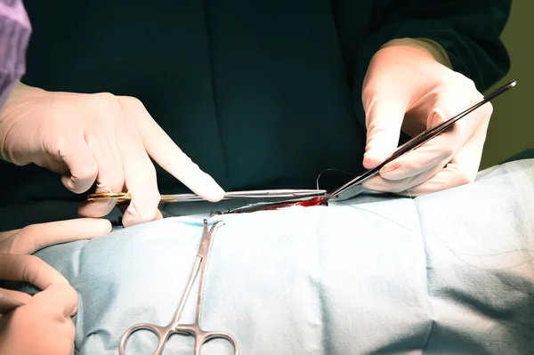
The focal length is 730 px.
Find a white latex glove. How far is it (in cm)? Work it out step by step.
Position in the image: (417, 110)
Edge pixels: (398, 41), (439, 189)
Span in pixels = √((439 - 398)² + (189 - 41)²) = 154 px
Physical span ≈ 11.7 cm
Distance = focal length × physical span / span in pixels = 730 × 11.7 / 154 = 55.5 cm
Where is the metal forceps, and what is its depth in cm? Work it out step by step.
Position in the image: (416, 142)
Edge pixels: (324, 199), (514, 80)
Span in pixels = √((514 - 324)² + (199 - 80)²) = 224 px
Physical span ≈ 15.7 cm
Distance = focal length × physical span / span in pixels = 730 × 15.7 / 224 = 51.2 cm
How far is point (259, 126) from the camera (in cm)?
64.1
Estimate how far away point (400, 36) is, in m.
0.64
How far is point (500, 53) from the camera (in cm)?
66.0
